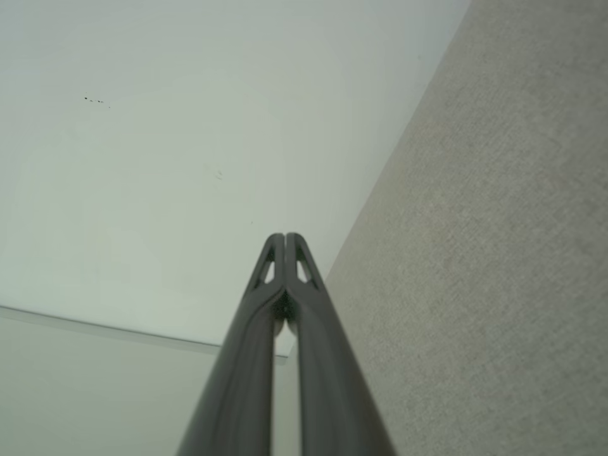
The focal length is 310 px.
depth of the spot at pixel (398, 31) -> about 49.5 cm
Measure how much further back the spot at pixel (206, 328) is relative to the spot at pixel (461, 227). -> about 72.6 cm
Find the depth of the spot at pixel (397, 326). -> about 29.2 cm
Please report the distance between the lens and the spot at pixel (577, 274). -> about 15.6 cm
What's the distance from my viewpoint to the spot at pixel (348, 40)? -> about 50.2 cm
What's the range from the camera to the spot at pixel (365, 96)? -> about 55.4 cm
